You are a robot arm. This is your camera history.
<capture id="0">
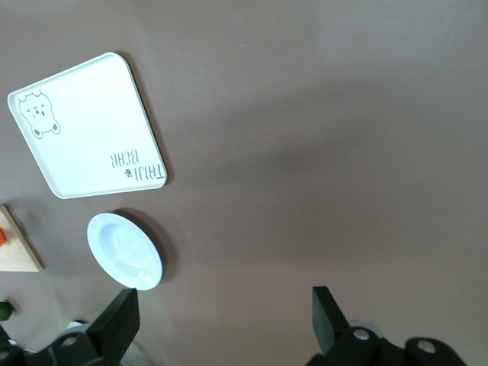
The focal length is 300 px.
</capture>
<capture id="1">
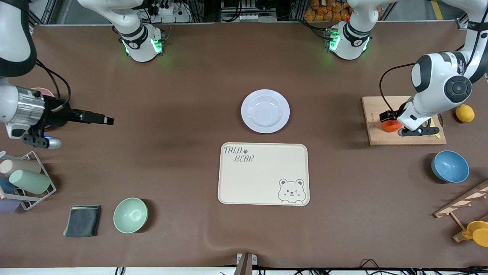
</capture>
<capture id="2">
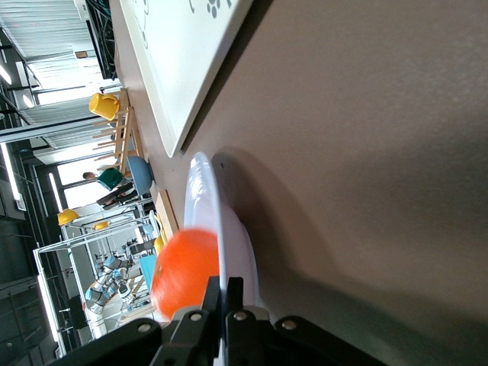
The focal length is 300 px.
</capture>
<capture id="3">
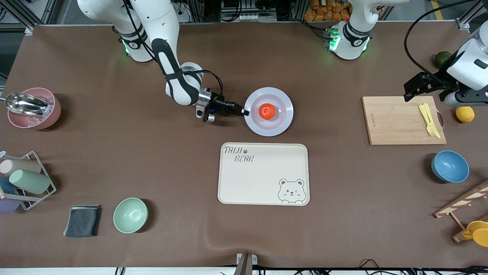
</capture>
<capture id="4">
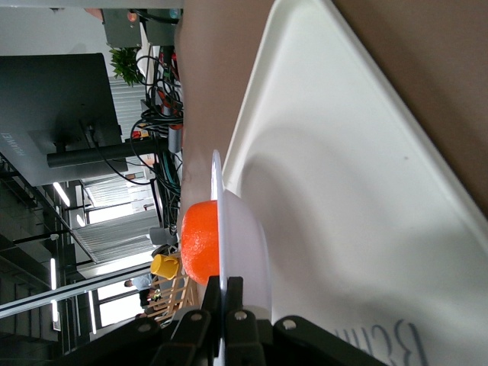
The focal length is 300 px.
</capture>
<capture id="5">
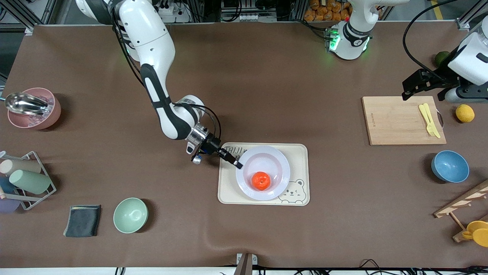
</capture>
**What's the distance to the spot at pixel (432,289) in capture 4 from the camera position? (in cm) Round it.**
Maybe 12 centimeters.

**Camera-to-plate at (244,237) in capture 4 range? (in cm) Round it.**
Its depth is about 18 centimeters.

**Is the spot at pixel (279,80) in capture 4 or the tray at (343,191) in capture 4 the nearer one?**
Going with the tray at (343,191) in capture 4.

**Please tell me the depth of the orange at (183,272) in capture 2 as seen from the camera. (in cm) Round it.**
I'd say 20 centimeters.

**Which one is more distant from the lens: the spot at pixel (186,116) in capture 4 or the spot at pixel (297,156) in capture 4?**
The spot at pixel (186,116) in capture 4 is the farther one.

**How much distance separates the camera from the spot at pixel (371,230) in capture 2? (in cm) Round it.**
11 centimeters, roughly.

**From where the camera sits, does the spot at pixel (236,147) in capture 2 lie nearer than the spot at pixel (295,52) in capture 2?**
No

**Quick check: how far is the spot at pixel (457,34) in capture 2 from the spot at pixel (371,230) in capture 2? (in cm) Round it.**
About 7 centimeters, straight-line.

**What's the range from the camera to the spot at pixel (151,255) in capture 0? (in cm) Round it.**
Approximately 69 centimeters.

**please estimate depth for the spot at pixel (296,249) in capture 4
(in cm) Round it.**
That's 23 centimeters.

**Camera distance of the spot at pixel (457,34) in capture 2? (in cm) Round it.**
Roughly 7 centimeters from the viewpoint.

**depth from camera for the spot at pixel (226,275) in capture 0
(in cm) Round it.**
Depth: 65 centimeters.

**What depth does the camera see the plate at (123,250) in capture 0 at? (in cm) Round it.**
74 centimeters.

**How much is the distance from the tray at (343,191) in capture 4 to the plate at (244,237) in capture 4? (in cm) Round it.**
Best guess: 6 centimeters.

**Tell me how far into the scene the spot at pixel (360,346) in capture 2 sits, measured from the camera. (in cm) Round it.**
Roughly 13 centimeters from the viewpoint.

